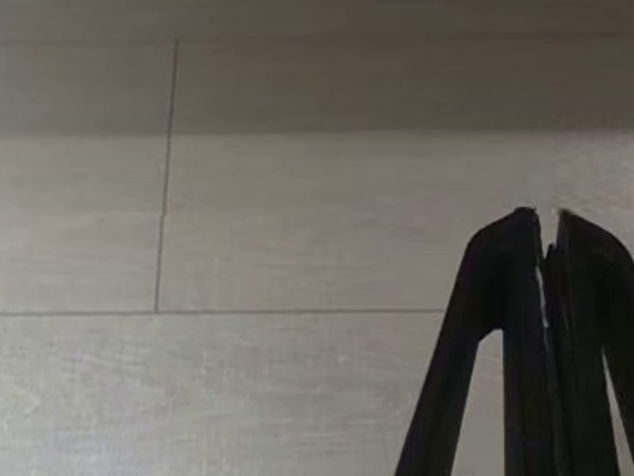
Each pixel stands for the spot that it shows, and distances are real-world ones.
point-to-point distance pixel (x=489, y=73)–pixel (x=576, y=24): 2.8 inches
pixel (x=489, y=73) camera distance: 28.0 inches
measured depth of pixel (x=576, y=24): 28.0 inches
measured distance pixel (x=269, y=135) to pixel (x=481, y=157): 5.8 inches
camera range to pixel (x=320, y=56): 28.9 inches
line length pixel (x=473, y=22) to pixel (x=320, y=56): 4.3 inches
